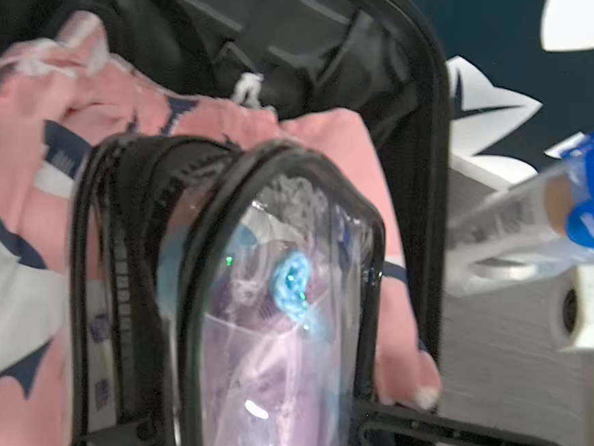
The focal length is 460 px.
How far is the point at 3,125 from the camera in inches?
7.31

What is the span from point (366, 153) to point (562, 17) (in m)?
0.236

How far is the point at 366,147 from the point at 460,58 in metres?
0.209

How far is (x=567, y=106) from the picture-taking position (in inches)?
20.64

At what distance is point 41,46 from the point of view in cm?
21.1

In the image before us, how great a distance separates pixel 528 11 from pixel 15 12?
38.6 centimetres

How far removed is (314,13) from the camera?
354 millimetres

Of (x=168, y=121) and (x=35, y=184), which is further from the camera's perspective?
(x=168, y=121)

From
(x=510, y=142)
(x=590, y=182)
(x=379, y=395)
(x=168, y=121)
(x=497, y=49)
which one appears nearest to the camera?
(x=379, y=395)

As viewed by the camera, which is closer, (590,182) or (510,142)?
(590,182)

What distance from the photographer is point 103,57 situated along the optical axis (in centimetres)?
24.6

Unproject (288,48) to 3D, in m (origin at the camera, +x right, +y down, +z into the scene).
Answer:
(-0.011, -0.115, 0.354)

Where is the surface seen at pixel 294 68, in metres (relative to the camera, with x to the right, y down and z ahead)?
(-0.007, -0.104, 0.363)

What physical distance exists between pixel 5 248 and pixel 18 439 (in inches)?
2.97

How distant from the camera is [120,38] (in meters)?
0.304

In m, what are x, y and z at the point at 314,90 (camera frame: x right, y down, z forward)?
(0.008, -0.093, 0.381)

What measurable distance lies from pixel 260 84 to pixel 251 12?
1.72 inches

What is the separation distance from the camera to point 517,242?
39.8 centimetres

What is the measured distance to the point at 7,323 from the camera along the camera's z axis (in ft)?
0.559

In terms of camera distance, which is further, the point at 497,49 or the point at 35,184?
the point at 497,49

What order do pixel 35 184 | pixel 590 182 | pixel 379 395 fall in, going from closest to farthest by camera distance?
pixel 35 184
pixel 379 395
pixel 590 182

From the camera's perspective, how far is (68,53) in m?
0.224

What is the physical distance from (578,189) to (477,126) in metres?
0.199
